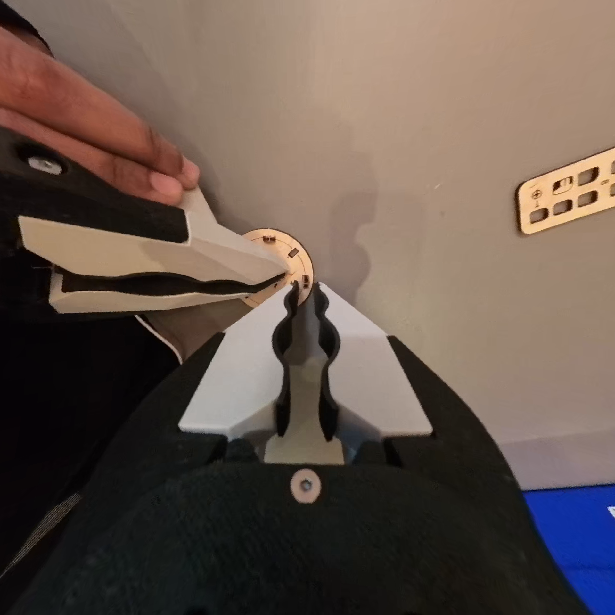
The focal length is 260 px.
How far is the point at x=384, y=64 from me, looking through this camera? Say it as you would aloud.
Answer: eleven centimetres
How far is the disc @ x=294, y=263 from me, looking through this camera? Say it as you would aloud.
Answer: fifteen centimetres
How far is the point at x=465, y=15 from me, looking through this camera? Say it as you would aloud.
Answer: ten centimetres
